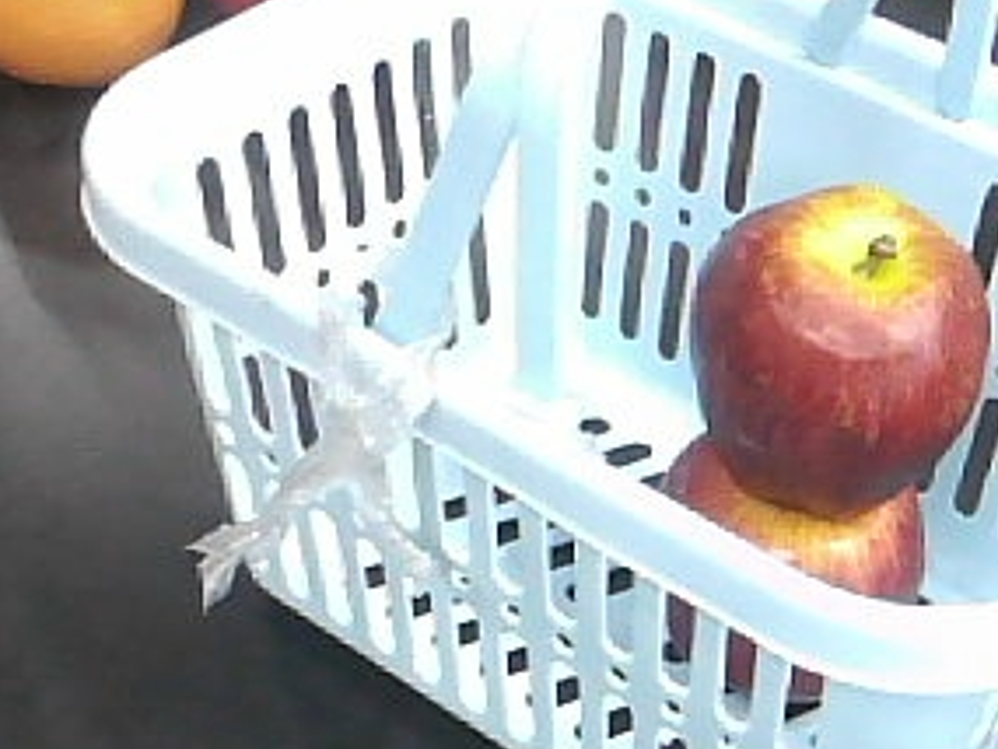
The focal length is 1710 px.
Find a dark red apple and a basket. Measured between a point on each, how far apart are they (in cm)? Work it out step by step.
Dark red apple: pixel (838, 330), depth ≈ 39.4 cm
Basket: pixel (341, 204), depth ≈ 48.6 cm
Offset across the image ≈ 14.0 cm
Depth offset = 48.6 − 39.4 = 9.2 cm
Total distance = √(offset across the image² + depth offset²) = √(14.0² + 9.2²) = 16.8 cm
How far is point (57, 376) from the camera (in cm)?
57.0
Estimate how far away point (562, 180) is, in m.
0.32
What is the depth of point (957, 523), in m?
0.52
